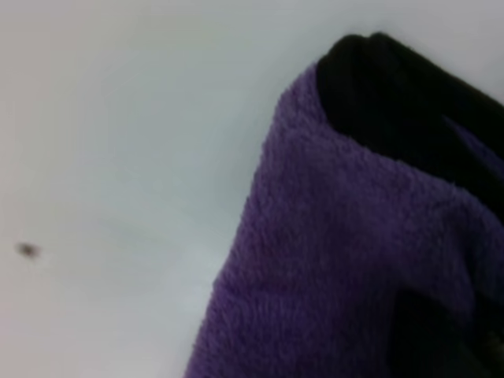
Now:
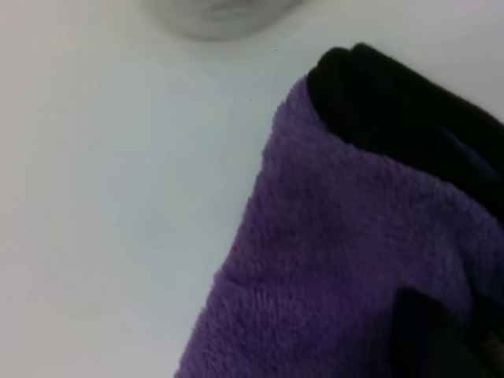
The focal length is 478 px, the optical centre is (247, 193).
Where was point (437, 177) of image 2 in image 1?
moved
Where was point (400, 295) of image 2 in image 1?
on the gripper
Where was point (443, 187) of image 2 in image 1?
moved
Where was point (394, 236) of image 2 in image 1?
moved
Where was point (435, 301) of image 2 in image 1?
on the gripper
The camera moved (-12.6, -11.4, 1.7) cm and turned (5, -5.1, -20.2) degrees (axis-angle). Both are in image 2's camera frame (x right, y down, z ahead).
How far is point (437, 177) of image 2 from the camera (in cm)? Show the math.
Match in image 1: it moved, so can't triangulate
Estimated depth ≈ 12.1 cm
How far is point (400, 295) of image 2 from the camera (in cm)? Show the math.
Match in image 1: it moves with the camera, so can't triangulate
Estimated depth ≈ 11.3 cm
